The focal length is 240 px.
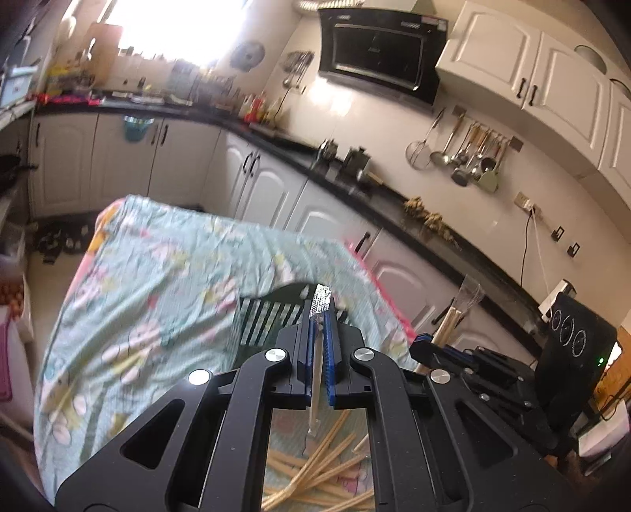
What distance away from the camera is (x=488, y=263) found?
1042 millimetres

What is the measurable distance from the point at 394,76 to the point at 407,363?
141.6 cm

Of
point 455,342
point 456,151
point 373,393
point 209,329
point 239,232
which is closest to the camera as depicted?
point 373,393

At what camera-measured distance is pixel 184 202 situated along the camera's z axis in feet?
4.96

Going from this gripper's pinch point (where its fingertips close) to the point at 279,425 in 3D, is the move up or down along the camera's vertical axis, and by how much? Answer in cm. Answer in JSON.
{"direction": "down", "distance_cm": 21.2}

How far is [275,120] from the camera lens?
5.732ft

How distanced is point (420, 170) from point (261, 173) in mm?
869

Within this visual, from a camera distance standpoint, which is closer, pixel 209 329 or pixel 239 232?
pixel 209 329

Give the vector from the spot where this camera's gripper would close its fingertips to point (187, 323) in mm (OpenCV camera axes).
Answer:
(-209, 83, 216)

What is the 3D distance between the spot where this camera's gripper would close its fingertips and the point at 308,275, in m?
0.49

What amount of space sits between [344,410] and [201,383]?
0.36 m

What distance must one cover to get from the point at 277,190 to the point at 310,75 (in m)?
1.19

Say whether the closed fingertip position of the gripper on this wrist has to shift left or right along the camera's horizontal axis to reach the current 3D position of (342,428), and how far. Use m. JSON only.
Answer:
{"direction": "right", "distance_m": 0.043}

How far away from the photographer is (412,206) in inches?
43.93

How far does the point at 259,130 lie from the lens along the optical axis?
1.24 m

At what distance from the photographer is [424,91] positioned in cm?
101.5

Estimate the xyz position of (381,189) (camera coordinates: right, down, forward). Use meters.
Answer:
(0.386, -0.361, 1.347)

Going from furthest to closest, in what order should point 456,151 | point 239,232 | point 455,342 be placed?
1. point 456,151
2. point 455,342
3. point 239,232

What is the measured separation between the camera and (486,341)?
64.2 centimetres

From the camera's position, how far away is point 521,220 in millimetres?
916

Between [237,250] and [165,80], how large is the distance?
1.67 meters

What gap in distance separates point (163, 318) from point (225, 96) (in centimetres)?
191.0

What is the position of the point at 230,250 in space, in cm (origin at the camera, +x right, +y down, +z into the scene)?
(-20.6, -0.2, 56.8)

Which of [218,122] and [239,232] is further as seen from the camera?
[218,122]

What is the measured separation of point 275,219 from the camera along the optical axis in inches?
46.16

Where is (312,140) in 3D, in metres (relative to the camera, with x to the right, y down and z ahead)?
(-0.019, -0.798, 1.619)

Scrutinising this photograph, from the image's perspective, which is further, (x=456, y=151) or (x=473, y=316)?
(x=456, y=151)
